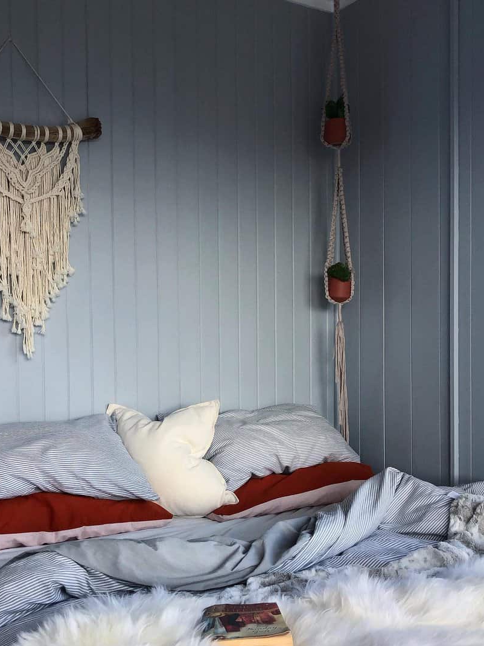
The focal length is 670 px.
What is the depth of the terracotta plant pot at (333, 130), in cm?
289.3
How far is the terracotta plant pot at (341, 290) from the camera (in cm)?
296.1
